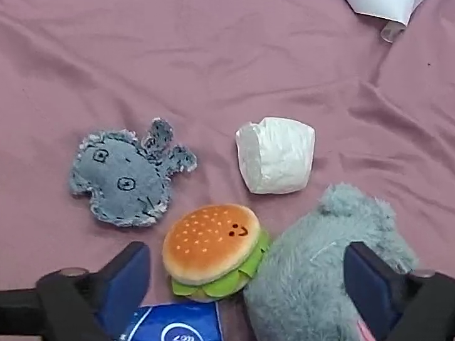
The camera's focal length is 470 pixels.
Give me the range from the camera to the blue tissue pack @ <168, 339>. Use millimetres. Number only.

199

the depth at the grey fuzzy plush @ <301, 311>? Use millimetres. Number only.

181

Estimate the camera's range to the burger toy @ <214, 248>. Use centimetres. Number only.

21.5

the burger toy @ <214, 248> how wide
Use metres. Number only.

0.054

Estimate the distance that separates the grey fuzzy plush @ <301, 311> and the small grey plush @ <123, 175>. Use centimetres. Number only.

12.1

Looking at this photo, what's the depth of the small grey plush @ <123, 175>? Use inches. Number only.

9.7

